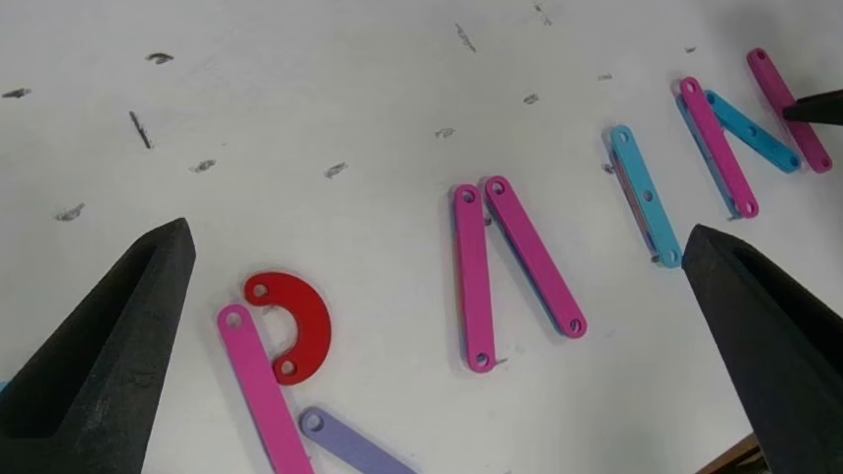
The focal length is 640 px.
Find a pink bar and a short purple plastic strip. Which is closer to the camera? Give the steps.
Pink bar: pixel (691, 89), depth ≈ 54.2 cm
Short purple plastic strip: pixel (344, 443), depth ≈ 38.8 cm
Compare the depths: 38.8 < 54.2
Answer: short purple plastic strip
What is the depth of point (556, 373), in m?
0.453
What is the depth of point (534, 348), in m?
0.451
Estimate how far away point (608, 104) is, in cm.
51.7
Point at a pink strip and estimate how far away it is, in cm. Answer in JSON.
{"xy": [240, 335], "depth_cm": 37.5}
